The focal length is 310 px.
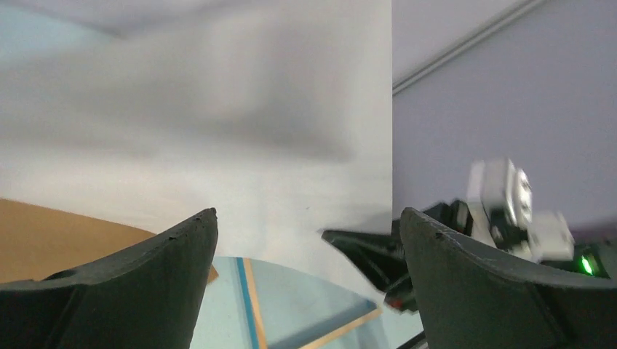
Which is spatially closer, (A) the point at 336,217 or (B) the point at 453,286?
(B) the point at 453,286

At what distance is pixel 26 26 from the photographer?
47.0 centimetres

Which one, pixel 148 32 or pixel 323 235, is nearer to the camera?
pixel 323 235

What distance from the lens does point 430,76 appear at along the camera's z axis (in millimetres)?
926

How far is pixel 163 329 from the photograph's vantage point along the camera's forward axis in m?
0.09

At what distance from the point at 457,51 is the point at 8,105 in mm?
954

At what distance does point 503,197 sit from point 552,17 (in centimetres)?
79.0

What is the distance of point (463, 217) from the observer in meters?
0.24

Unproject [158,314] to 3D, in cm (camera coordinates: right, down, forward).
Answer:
(-4.5, 4.1, 9.2)

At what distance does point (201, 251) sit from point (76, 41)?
57.3 cm

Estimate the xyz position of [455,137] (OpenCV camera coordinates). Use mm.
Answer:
(407, -104, 876)

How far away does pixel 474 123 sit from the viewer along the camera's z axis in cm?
84.2

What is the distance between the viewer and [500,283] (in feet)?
0.23

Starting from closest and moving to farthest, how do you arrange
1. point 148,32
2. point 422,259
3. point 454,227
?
point 422,259 → point 454,227 → point 148,32

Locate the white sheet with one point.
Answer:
(255,117)

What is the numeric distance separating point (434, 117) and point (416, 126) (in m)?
0.06

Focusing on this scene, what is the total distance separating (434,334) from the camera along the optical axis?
0.354ft

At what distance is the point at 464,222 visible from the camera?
243 millimetres
